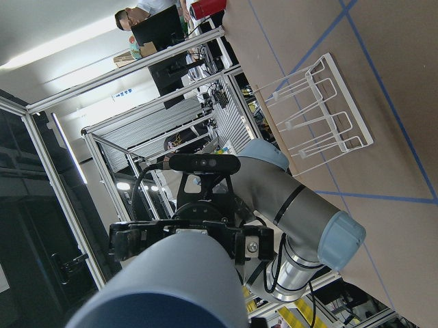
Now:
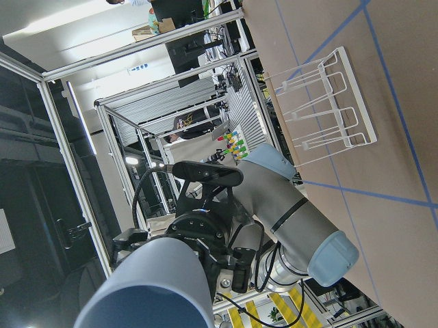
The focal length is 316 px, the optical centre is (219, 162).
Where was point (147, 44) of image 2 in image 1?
[130, 69]
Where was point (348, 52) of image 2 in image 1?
[335, 58]
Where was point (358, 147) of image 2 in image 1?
[355, 151]
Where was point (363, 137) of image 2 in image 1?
[359, 139]
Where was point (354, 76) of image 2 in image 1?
[343, 80]
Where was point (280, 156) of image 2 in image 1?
moved
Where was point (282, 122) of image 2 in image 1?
[276, 133]
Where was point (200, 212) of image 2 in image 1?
moved
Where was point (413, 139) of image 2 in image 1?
[411, 138]
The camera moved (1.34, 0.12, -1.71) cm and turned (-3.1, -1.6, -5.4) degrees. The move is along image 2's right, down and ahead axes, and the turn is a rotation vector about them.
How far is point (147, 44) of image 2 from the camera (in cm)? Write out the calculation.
Same point in image 1: (130, 69)
Lens distortion: small
Without the rotation = (130, 69) rotated by (3.1, 1.6, 5.4) degrees = (148, 43)
Parallax in x = 148 - 147 = 1 px, too small to triangulate
Estimated depth: about 134.6 cm
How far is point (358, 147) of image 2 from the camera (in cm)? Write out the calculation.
Same point in image 1: (355, 151)
Lens distortion: small
Without the rotation = (355, 151) rotated by (3.1, 1.6, 5.4) degrees = (367, 147)
Parallax in x = 367 - 358 = 9 px, too small to triangulate
Estimated depth: about 79.4 cm
